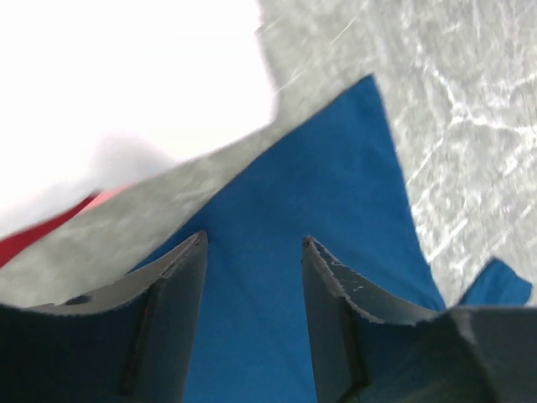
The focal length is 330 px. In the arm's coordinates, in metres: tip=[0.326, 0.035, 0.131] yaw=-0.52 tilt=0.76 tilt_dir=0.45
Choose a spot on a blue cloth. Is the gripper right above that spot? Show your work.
Blue cloth: at (329, 184)
Where the gripper would land: (186, 188)
Error right in the image ≈ 0.130 m
Error up in the image ≈ -0.007 m
Image right, in the arm's axes = (cos(yaw), sin(yaw)) = (cos(-0.52), sin(-0.52)) = (0.868, -0.497)
Image up, in the arm's axes = (-sin(yaw), cos(yaw)) = (0.497, 0.868)
Move = error right × image right + error up × image up = 0.130 × (0.868, -0.497) + (-0.007) × (0.497, 0.868) = (0.109, -0.071) m
Target = tip + move = (0.326, 0.035) + (0.109, -0.071) = (0.435, -0.036) m
Distance to move = √(0.109² + (-0.071)²) = 0.130 m
Lined up (within 0.02 m)? 0.130 ≥ 0.02, so no
